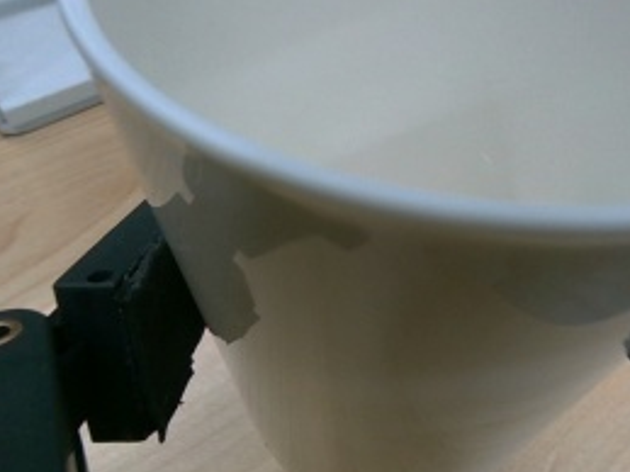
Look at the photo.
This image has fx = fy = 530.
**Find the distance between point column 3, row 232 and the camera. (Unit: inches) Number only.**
8.5

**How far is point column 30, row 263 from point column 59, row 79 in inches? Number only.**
3.8

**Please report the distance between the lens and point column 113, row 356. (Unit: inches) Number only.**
3.0

